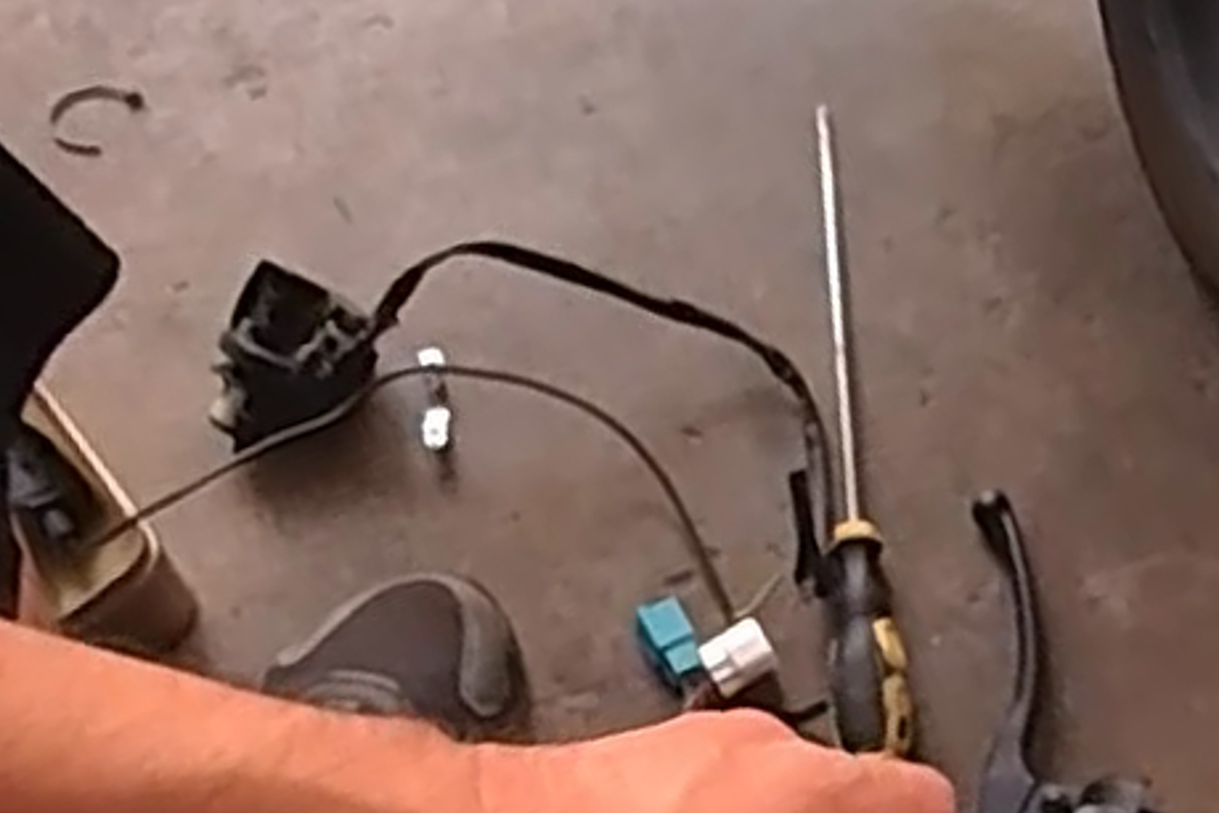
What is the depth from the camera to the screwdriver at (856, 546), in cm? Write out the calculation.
Edges: (817, 107), (912, 754)
Physical span across the view ≈ 29.1 cm
Span in the image = √((912 − 817)² + (754 − 107)²) = 654 px
Focal length ≈ 1670 px
Distance = focal length × physical span ÷ span in the image = 1670 × 29.1 ÷ 654 = 74.3 cm
